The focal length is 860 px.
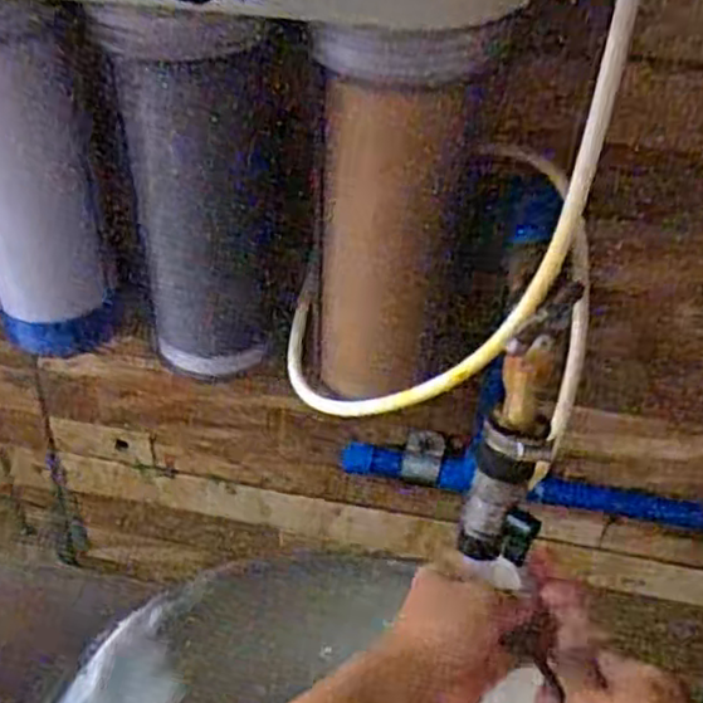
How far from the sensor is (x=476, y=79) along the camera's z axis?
0.451 m

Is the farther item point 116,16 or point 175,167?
point 175,167

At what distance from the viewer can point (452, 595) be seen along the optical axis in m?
0.416

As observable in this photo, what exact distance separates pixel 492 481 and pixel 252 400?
1.040ft

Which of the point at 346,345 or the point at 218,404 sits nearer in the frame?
the point at 346,345

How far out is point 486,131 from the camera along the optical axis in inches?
18.35

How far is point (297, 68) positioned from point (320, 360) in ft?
0.606

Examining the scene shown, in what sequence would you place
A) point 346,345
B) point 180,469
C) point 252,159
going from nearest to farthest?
point 252,159, point 346,345, point 180,469

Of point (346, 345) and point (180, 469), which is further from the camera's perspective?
point (180, 469)

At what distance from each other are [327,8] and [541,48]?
108mm

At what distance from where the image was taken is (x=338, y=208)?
0.495 meters

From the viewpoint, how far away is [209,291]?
552 mm

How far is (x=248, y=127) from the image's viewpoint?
483mm

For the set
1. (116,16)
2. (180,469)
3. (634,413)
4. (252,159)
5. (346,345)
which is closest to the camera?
(116,16)

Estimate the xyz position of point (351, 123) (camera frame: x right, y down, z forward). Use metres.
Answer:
(-0.001, -0.116, 0.461)

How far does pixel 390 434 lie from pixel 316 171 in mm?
265

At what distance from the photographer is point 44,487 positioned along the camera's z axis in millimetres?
812

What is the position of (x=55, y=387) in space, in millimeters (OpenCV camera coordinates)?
(-256, 31, 728)

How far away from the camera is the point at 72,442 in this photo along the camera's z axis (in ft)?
2.520

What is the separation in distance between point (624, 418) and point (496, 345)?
0.287 metres

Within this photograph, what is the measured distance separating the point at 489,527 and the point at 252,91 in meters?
0.257

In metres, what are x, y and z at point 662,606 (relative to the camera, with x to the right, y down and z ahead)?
(0.270, 0.223, 0.750)

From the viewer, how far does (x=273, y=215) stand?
517mm
